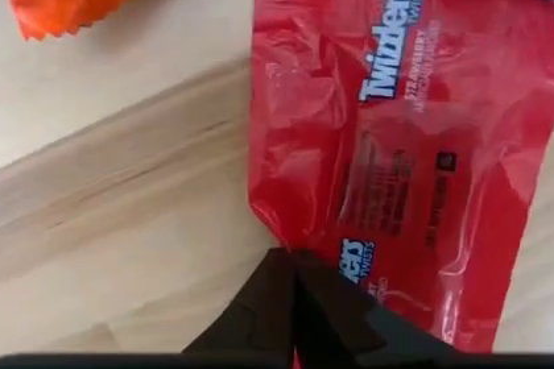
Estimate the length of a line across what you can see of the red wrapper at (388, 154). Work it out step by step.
Actual size ≈ 6.5 cm
Edges: (251, 144), (538, 165)
Apparent size = √((538 - 251)² + (165 - 144)²) = 288 px
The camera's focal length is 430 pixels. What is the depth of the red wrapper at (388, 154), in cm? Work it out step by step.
Depth = focal length × actual size / apparent size = 430 × 6.5 / 288 = 9.7 cm
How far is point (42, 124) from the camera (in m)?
0.10
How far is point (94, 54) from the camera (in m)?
0.10
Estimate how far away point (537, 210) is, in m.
0.10
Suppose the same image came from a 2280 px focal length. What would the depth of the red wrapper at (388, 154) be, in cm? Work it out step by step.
Depth = focal length × actual size / apparent size = 2280 × 6.5 / 288 = 51.5 cm
